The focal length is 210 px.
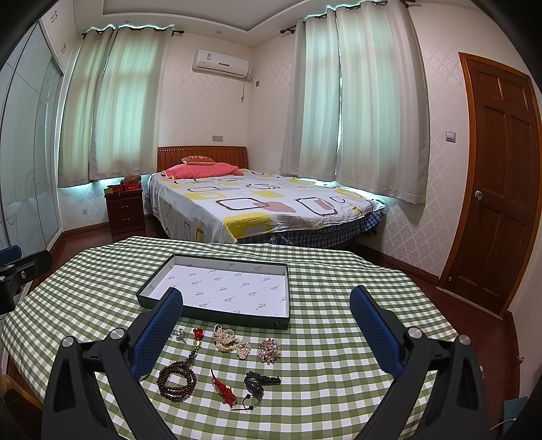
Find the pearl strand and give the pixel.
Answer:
(232,344)

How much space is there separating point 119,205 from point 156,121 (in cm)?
109.8

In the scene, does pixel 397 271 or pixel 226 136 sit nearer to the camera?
pixel 397 271

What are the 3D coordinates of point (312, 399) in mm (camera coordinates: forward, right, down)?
(227, 71, 246)

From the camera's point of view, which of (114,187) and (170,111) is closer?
(114,187)

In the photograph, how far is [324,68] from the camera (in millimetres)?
1599

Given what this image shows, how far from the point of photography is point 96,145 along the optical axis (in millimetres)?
1633

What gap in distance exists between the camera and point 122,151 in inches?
75.78

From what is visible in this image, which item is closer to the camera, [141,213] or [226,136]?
[141,213]

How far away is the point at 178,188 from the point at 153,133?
4.055ft

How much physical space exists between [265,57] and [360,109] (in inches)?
76.44

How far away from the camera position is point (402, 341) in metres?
0.06

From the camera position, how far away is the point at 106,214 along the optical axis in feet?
6.78

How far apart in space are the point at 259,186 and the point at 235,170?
95.9 cm

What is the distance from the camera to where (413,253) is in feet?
4.71

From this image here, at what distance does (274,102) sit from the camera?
2411 millimetres

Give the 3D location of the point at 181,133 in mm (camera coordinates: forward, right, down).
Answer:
(2413, -1116, -1331)

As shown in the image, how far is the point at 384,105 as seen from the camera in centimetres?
127.2
